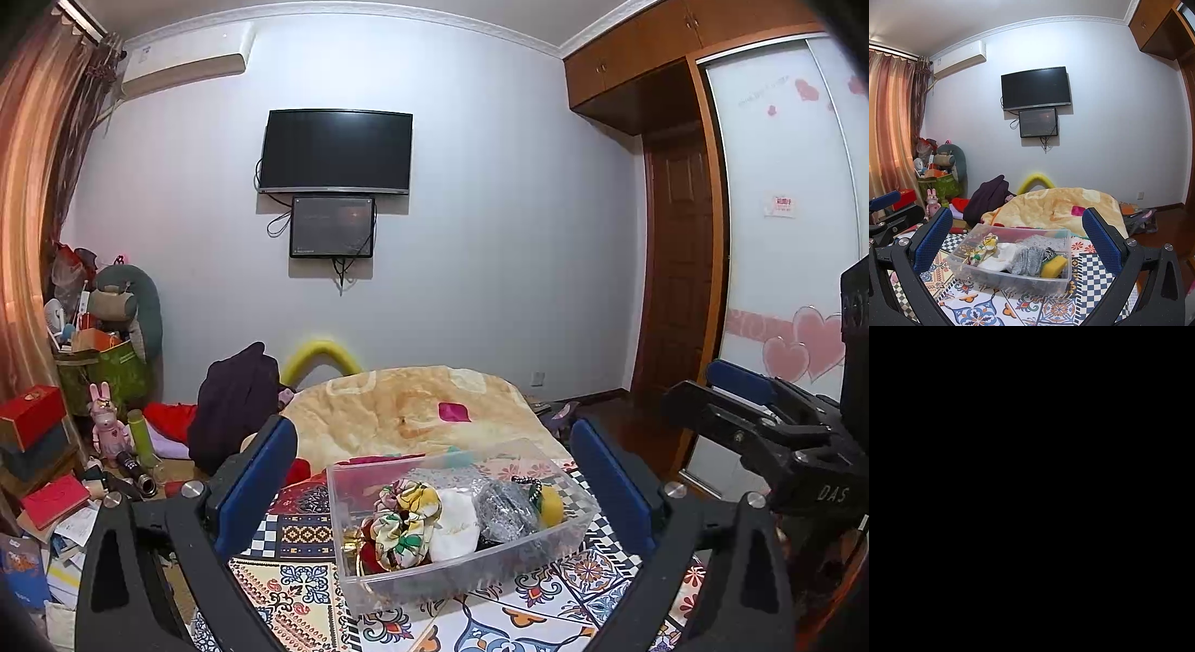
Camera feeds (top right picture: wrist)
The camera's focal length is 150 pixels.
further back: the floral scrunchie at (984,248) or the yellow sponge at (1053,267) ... The floral scrunchie.
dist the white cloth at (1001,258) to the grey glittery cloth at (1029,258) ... 0.06 meters.
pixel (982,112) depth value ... 1.72 meters.
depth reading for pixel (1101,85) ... 1.41 meters.
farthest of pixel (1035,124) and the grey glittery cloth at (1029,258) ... Pixel (1035,124).
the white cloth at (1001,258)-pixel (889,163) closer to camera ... The white cloth at (1001,258).
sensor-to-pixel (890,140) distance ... 1.24 meters.
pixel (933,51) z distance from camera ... 1.55 meters.
